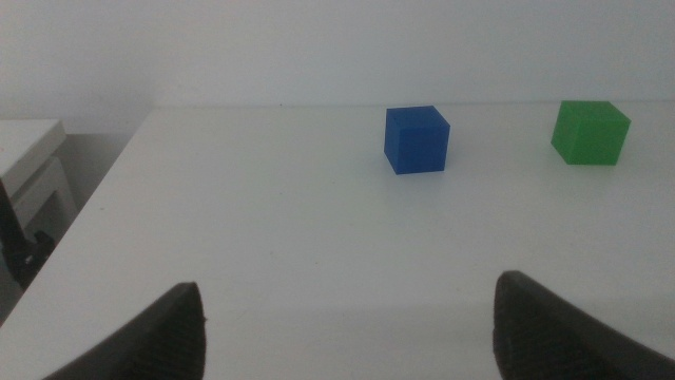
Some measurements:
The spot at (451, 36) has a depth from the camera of 23.3 in.
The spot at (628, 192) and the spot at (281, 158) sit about 13.5 in from each other.
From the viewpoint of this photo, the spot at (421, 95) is 24.9 in away.
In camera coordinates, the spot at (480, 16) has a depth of 22.9 in.
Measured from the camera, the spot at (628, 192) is 17.9 in away.
